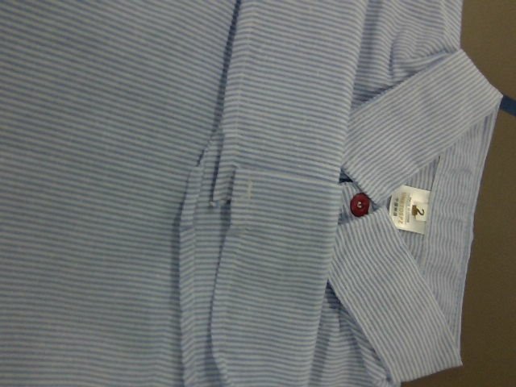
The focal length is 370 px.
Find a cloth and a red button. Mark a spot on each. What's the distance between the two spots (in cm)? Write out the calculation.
Cloth: pixel (185, 246), depth ≈ 16.4 cm
Red button: pixel (359, 205), depth ≈ 20.3 cm
Difference across the image ≈ 8.8 cm
Depth difference = 20.3 - 16.4 = 3.9 cm
Distance = sqrt(difference across the image^2 + depth difference^2) = sqrt(8.8^2 + 3.9^2) = 9.6 cm
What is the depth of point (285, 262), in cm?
18.2
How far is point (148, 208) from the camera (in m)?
0.164
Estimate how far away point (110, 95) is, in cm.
16.0
